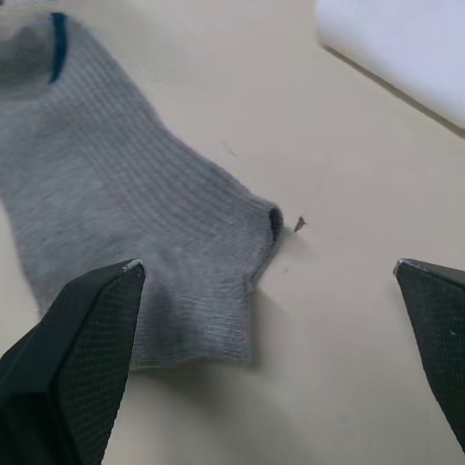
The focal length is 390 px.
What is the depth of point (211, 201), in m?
0.139
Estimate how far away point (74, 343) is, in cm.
6.3
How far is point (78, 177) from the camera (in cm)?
15.4
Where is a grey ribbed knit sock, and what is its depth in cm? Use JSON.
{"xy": [97, 187], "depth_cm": 15.0}
